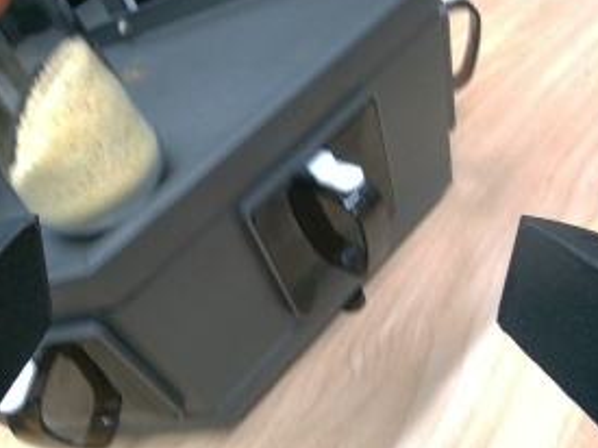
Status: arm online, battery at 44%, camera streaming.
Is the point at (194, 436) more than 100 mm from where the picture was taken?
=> Yes
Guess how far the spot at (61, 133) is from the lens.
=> 159 mm
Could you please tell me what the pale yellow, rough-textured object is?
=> It looks like a pointed piece of sponge or foam.
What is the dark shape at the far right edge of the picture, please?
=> A gripper finger.
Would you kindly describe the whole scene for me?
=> A dark grey box-like object with looped handles and recessed panels sits on a light wood-grain surface. A pale yellow, spongy-looking piece with a pointed top rests on it at the left. Dark gripper fingers show at the left and right edges, and the picture is a little blurry.
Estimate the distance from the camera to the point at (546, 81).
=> 325 mm
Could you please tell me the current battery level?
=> 44%.
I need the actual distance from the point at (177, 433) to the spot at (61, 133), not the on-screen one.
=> 148 mm
